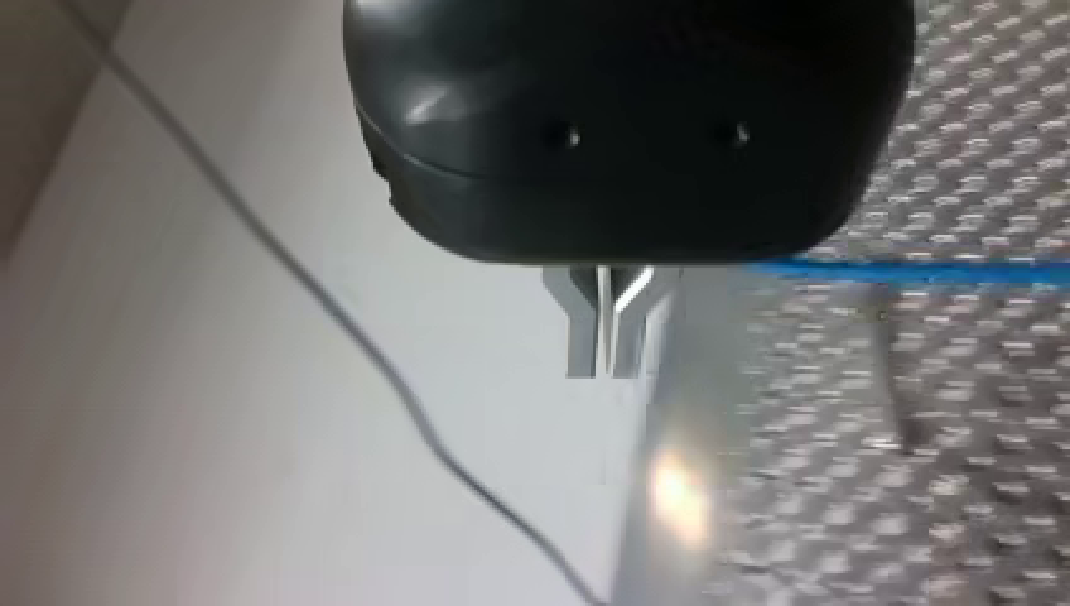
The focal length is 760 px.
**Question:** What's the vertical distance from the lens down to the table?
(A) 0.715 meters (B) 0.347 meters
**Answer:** B

